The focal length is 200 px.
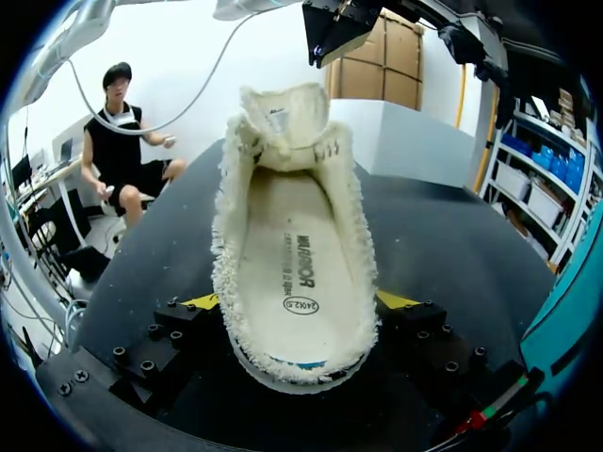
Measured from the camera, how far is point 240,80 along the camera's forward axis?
1132 millimetres

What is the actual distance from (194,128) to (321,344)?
1.675 metres

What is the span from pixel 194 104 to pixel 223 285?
5.376ft

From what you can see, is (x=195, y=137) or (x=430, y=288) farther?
(x=195, y=137)

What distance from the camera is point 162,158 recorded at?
4.447 feet

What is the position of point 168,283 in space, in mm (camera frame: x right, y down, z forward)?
(-100, 46, 121)

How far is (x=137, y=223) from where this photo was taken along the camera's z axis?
177mm

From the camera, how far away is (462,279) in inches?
5.56

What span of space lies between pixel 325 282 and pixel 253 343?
5.0 centimetres

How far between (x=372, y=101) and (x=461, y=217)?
0.857 feet

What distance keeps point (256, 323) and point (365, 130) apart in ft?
1.286

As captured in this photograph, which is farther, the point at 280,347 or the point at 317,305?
the point at 317,305

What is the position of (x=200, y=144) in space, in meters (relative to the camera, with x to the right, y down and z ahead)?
(-0.808, -0.629, 1.358)

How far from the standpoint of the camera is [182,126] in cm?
124.6

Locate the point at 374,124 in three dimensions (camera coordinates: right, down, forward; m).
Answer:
(0.134, -0.181, 0.317)

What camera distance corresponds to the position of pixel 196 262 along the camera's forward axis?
144 millimetres

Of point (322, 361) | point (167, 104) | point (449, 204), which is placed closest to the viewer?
point (322, 361)

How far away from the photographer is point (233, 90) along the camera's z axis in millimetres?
1169

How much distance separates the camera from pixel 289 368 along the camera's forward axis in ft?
0.208

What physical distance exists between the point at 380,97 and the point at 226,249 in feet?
5.227

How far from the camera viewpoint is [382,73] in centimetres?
109.2

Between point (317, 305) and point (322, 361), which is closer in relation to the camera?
point (322, 361)

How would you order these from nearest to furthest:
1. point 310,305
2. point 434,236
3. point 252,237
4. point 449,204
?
point 310,305
point 252,237
point 434,236
point 449,204
